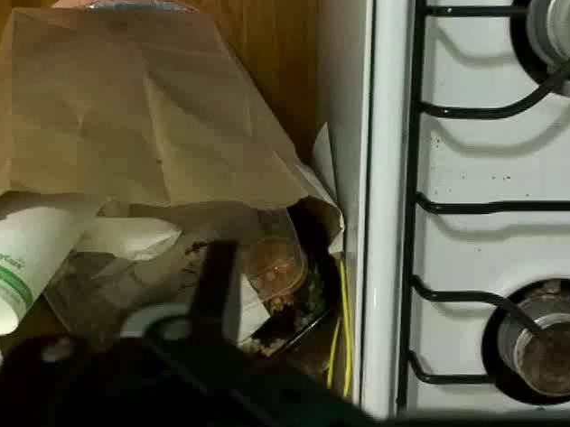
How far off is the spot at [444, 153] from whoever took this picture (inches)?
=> approx. 17.2 in
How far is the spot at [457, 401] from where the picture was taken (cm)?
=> approx. 49.1 cm
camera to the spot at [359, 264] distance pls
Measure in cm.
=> approx. 44.5 cm
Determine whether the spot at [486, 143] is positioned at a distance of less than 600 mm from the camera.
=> yes
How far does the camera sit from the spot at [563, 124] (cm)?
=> approx. 43.2 cm
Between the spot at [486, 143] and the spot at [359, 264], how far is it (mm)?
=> approx. 116 mm
